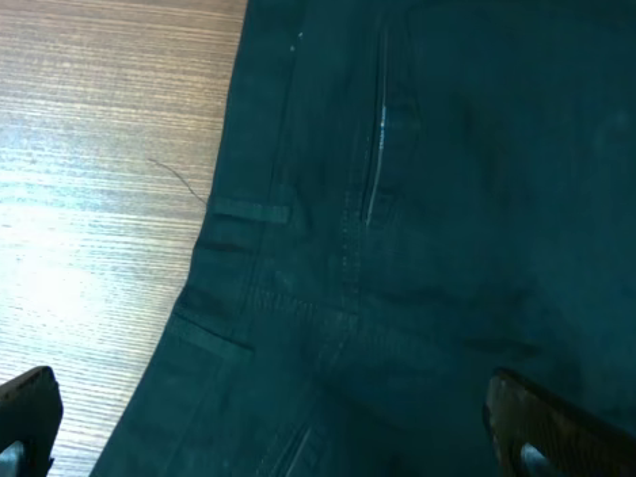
I'm aiming for the black fabric near x=454, y=233: left or right from here? right
